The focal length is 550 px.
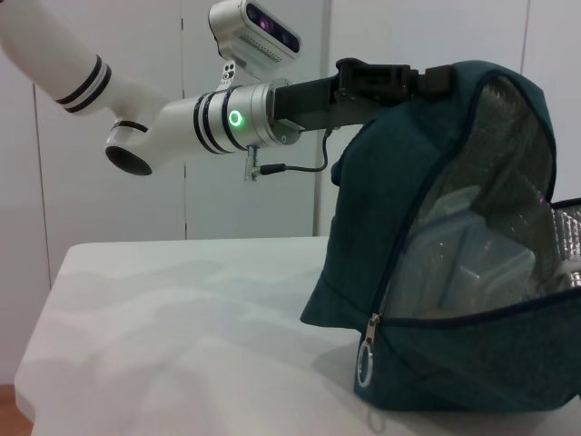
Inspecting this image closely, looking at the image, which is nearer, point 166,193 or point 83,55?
point 83,55

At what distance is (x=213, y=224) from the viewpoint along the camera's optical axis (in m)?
1.44

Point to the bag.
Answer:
(436,236)

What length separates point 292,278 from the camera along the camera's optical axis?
2.258ft

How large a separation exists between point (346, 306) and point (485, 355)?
0.10 meters

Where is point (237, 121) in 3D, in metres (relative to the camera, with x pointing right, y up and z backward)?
(-0.050, 0.083, -0.467)

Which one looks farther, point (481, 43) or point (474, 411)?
point (481, 43)

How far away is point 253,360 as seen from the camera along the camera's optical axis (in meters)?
0.48

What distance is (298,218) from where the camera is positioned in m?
1.47

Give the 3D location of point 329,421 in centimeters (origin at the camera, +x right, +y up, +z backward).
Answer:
(2.4, -14.8, -40.6)

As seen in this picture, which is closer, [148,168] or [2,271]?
[148,168]

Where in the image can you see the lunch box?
(472, 263)

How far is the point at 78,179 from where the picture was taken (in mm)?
1353

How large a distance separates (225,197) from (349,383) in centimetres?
100.4

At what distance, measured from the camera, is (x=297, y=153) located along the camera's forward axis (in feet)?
4.55

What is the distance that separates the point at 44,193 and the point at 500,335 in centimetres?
126.5

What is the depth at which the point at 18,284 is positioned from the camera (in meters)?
1.41

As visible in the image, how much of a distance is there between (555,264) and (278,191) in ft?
3.42

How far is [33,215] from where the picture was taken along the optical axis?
1.36m
